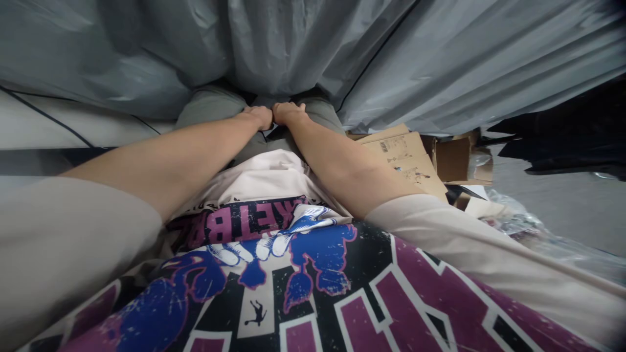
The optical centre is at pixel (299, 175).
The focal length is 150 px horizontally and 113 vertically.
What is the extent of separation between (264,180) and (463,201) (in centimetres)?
133.4

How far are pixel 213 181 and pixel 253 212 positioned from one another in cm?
10.0

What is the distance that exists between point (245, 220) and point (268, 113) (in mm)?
361

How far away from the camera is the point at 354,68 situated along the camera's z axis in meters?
0.35

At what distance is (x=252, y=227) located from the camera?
177 mm

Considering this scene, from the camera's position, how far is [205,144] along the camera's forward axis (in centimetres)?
19.7

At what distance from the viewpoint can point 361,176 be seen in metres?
0.19

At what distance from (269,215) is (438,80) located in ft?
2.02

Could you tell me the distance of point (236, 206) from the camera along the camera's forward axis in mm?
176

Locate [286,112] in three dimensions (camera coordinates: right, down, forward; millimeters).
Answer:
(-31, -198, 366)

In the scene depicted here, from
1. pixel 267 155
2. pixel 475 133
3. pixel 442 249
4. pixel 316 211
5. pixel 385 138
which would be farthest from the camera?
pixel 475 133

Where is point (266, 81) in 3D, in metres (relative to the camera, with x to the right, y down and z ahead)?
(-0.088, -0.330, 0.411)

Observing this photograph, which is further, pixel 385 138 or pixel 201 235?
pixel 385 138

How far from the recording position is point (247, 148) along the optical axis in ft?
0.97

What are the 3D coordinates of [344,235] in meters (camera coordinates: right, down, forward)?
(0.037, 0.066, 0.126)

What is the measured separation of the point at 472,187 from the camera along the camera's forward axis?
1160 mm

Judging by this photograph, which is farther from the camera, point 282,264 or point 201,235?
point 201,235

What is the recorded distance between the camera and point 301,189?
228 millimetres

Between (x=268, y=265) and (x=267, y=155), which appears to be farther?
(x=267, y=155)

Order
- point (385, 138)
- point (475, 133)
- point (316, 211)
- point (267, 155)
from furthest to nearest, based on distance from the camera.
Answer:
point (475, 133) → point (385, 138) → point (267, 155) → point (316, 211)

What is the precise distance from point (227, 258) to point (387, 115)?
0.70 meters

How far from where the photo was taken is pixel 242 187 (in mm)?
202

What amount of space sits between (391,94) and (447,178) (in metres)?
0.80
